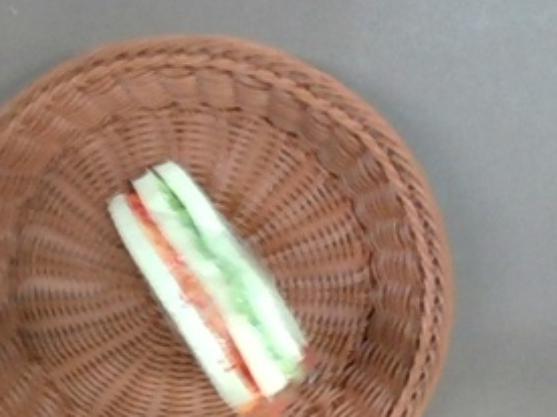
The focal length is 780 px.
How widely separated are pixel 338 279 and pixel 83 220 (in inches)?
6.12

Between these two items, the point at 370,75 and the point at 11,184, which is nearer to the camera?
the point at 11,184

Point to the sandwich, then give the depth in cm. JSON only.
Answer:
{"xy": [206, 291], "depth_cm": 39.0}

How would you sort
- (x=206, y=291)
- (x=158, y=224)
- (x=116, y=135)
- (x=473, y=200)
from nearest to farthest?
(x=206, y=291) < (x=158, y=224) < (x=116, y=135) < (x=473, y=200)

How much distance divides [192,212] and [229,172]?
0.045 meters

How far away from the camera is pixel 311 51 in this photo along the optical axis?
0.461 metres

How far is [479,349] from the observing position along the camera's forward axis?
497mm

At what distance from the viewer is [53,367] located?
0.474 meters

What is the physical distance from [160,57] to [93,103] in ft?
0.172

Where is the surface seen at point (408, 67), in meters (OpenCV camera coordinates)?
(0.073, -0.080, 0.464)

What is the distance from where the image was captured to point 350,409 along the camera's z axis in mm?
466

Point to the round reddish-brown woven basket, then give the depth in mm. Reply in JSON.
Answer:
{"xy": [21, 359], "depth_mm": 468}

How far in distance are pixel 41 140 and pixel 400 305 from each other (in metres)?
0.224

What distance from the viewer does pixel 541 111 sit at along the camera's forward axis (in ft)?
1.549

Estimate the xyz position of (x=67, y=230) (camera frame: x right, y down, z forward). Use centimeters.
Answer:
(-12.6, 1.3, 45.9)

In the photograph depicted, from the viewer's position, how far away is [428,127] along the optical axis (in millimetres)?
471

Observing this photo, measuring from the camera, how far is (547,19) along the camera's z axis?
0.463 meters

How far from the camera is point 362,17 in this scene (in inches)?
18.06

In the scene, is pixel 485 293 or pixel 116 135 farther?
pixel 485 293
